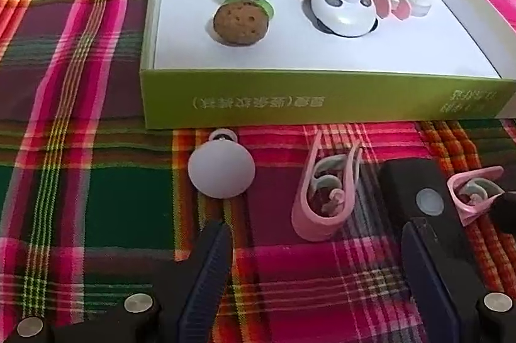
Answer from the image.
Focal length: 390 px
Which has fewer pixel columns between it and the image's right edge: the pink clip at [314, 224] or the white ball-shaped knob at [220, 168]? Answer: the pink clip
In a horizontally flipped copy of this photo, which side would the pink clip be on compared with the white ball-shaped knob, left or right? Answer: left
